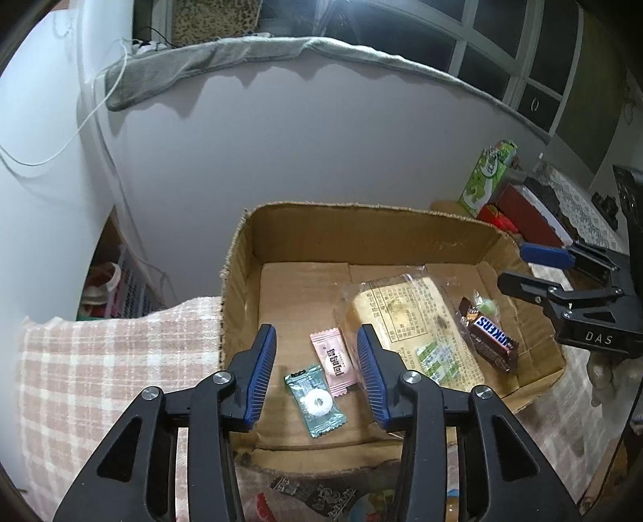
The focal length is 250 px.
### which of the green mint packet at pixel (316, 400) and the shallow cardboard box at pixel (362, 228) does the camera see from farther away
the shallow cardboard box

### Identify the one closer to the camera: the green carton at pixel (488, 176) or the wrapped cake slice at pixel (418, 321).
the wrapped cake slice

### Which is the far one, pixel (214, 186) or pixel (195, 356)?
pixel (214, 186)

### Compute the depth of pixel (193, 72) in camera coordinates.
about 30.3cm

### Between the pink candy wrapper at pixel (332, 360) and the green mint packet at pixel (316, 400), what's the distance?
about 3.1cm

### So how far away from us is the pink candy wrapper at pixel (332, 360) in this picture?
about 16.3cm

